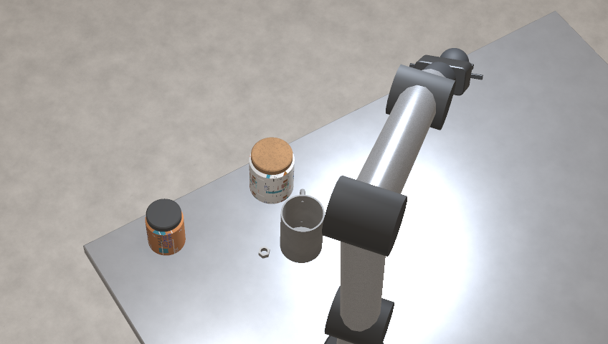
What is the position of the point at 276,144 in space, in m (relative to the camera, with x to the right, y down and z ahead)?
(-0.052, -0.052, 2.324)

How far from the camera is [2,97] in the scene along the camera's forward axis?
10.871 feet

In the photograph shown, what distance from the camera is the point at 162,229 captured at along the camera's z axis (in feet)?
7.33

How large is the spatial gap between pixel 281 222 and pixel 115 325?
2.786 ft

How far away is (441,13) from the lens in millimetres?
3527

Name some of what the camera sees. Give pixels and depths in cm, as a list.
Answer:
- mug (301, 218): 232.8 cm

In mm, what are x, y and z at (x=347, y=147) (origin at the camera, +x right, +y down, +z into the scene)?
(87, -49, 2464)

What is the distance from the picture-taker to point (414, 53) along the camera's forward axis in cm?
344.0

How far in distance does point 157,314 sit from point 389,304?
459 mm

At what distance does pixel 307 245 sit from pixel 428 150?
363 millimetres

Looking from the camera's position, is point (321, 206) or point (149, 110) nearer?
point (321, 206)

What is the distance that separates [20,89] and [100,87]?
0.699 ft

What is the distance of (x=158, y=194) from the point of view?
10.344 ft

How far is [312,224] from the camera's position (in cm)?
233.1

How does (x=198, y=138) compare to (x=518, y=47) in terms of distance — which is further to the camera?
(x=198, y=138)

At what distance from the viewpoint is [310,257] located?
230.2 cm

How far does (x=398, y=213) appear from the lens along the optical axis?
5.373 ft

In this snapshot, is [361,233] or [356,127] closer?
[361,233]
